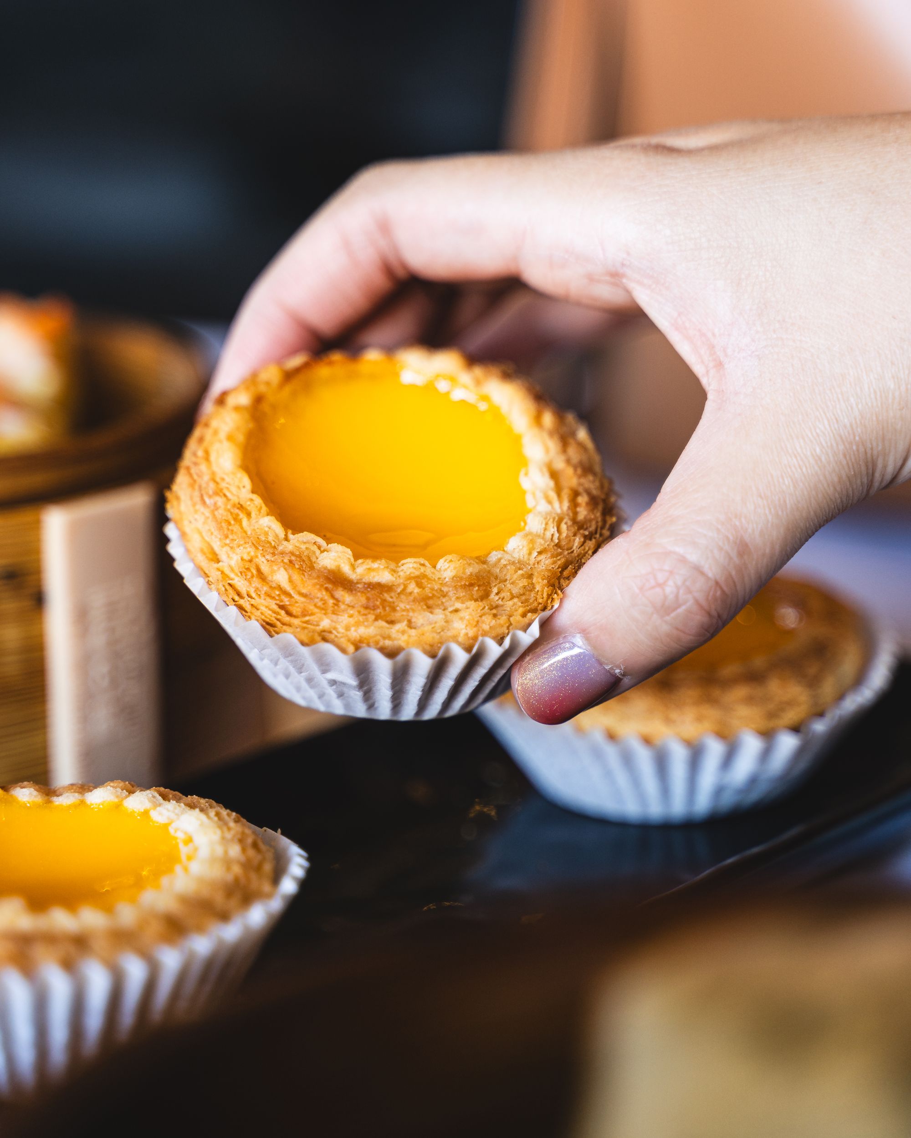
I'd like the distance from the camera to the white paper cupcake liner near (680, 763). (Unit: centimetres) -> That's 26.6 centimetres.
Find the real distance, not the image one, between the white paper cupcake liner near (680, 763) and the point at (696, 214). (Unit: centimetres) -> It's about 9.5 centimetres.
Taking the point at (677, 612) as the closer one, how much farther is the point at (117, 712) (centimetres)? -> The gap is 5.5 centimetres.
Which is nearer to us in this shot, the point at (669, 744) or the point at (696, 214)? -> The point at (696, 214) is nearer the lens.
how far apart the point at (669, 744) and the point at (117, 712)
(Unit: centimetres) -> Estimated: 9.1 centimetres.
